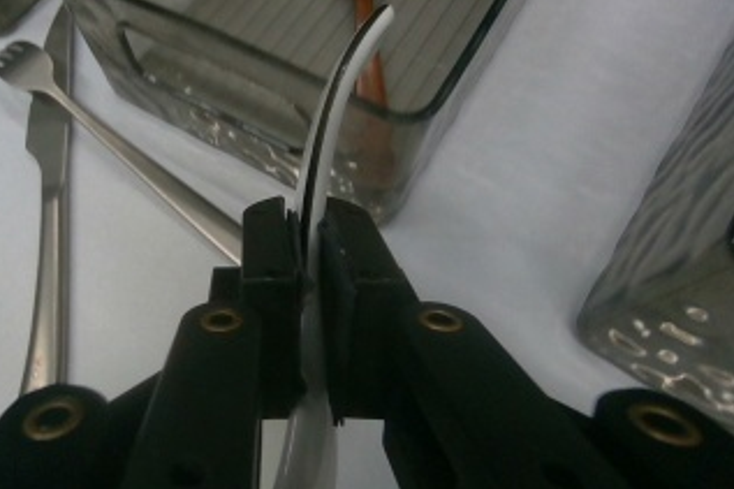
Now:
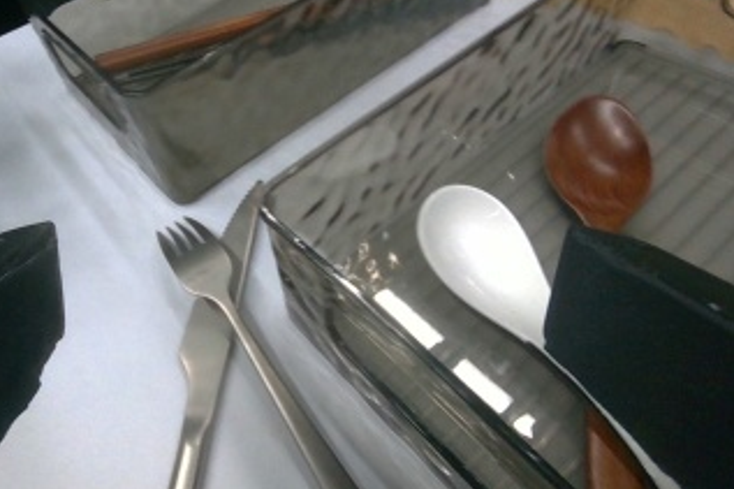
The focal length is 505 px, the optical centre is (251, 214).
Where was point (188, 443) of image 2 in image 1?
[48, 203]
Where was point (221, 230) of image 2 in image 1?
[41, 43]
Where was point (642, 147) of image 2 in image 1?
out of view
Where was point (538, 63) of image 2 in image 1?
out of view
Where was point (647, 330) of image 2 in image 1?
on the gripper
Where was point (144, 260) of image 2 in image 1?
out of view
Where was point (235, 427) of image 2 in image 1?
[86, 184]
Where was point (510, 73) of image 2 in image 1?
out of view
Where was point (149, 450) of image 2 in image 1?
[18, 222]
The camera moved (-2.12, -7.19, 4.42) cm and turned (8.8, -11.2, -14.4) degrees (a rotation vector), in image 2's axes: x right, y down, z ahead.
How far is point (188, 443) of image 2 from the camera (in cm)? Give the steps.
Match in image 1: (48, 203)
Lens distortion: small
With the camera's turn undone = (48, 203) rotated by (-8.8, 11.2, 14.4) degrees = (154, 243)
Shift in y = 243 - 443 = -200 px
Pixels from centre = 243 - 214 = 29 px
Depth = (focal length * move down - pixels from centre * move ahead) / shift = (505 * (-7.19) - 29 * 4.42) / (-200) = (-3630.95 - 128.18) / (-200) = -3759.13 / (-200) = 18.8 cm
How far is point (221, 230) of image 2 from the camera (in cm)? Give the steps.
Match in image 1: (41, 43)
Lens distortion: small
With the camera's turn undone = (41, 43) rotated by (-8.8, 11.2, 14.4) degrees = (189, 101)
Shift in y = 101 - 230 = -129 px
Pixels from centre = 101 - 214 = -113 px
Depth = (focal length * move down - pixels from centre * move ahead) / shift = (505 * (-7.19) - (-113) * 4.42) / (-129) = (-3630.95 - (-499.46)) / (-129) = -3131.49 / (-129) = 24.3 cm
